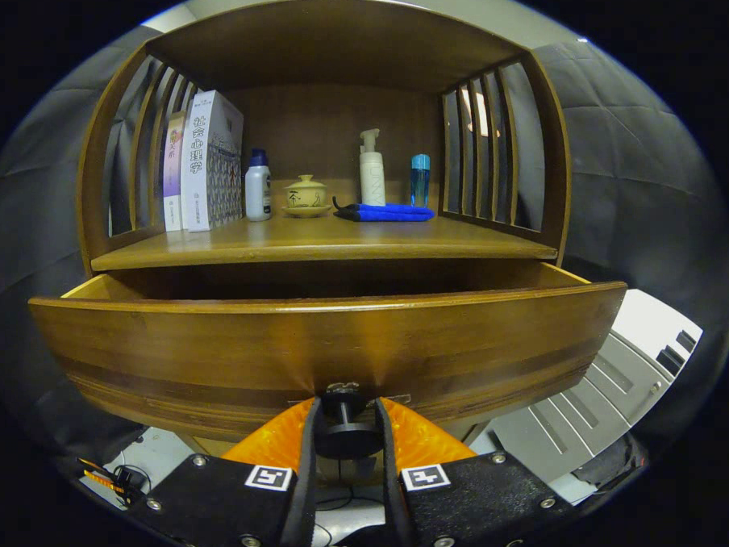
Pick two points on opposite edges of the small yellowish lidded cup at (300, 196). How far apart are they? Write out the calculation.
Physical size ≈ 6.8 cm
Edges: (285, 196), (327, 196)
Apparent size = 327 - 285 = 42 px
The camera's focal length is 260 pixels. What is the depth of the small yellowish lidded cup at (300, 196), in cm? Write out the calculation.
Depth = focal length · physical size / apparent size = 260 · 6.8 / 42 = 42.1 cm
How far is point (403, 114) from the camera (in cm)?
45.4
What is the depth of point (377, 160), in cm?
42.3
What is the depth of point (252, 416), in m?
0.144
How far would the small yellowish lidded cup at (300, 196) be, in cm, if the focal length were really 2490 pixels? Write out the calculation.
Depth = focal length · physical size / apparent size = 2490 · 6.8 / 42 = 403.1 cm
